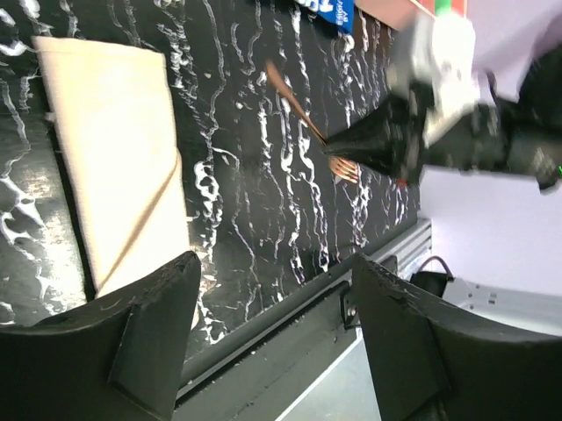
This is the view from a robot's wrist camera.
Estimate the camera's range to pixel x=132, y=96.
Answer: 27.5 cm.
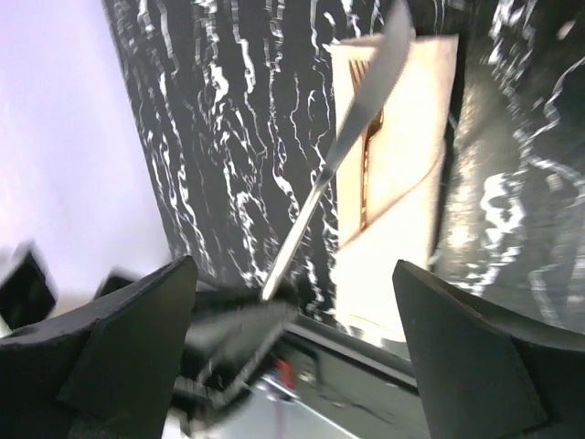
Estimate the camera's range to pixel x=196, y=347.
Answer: 21.8 cm.
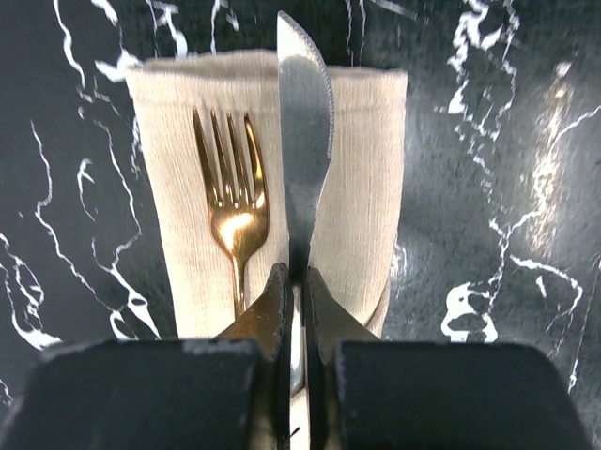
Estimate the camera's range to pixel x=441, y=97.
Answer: 13.5 cm.
